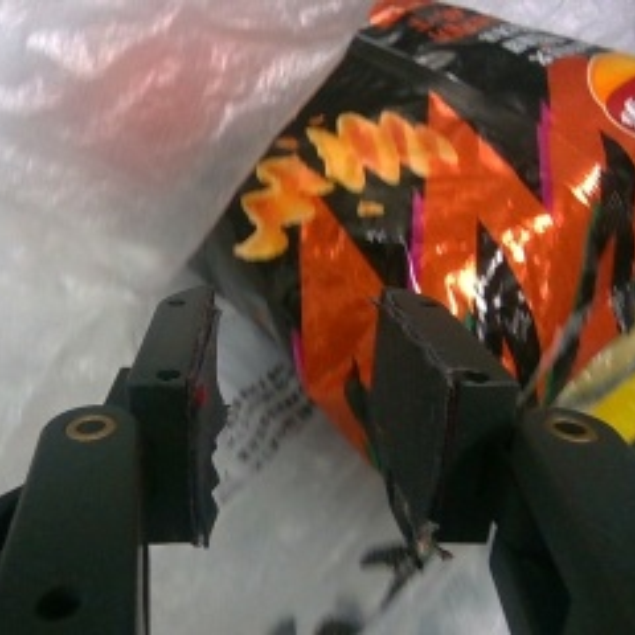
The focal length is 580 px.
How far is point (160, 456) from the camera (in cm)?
7.8
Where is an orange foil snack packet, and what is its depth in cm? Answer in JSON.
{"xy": [509, 168], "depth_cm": 13.9}
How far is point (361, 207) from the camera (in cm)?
14.0
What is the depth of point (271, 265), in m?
0.146
